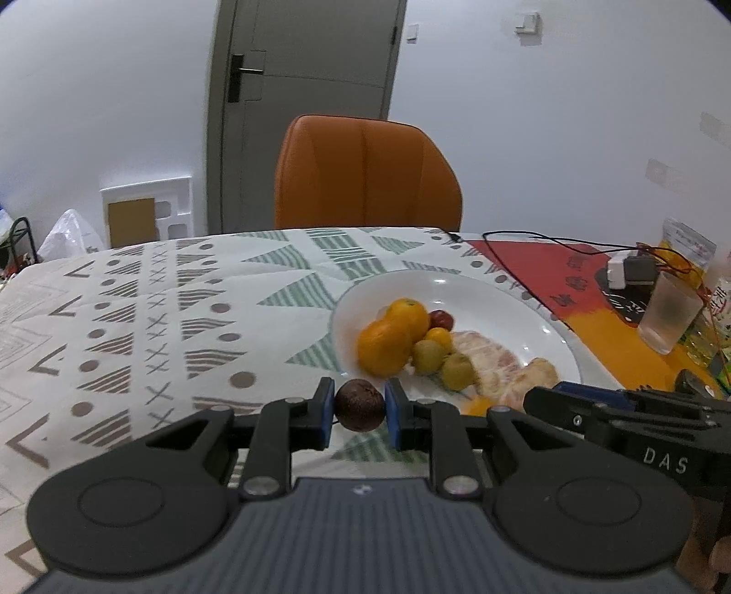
Which of the surface at <205, 304> and the surface at <279, 203> is at the greater distance from the camera?
the surface at <279, 203>
In three-dimensional space, how far apart are the surface at <343, 146> and the surface at <279, 203>?
215 mm
Find the distance between the surface at <172, 518> and the camera.
44 mm
How far into the scene is the surface at <557, 108>, counting from the camera?
737 mm
